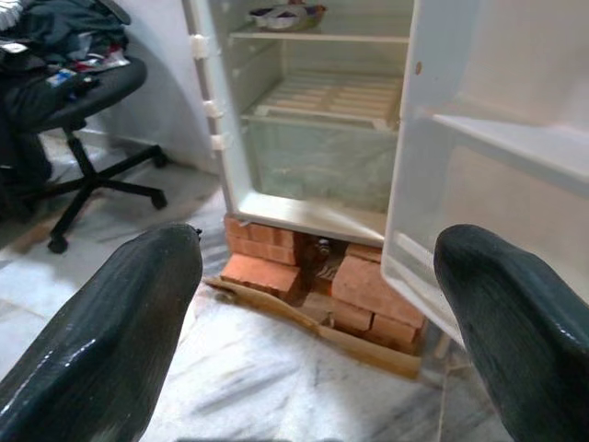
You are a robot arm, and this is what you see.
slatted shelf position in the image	<322, 97>
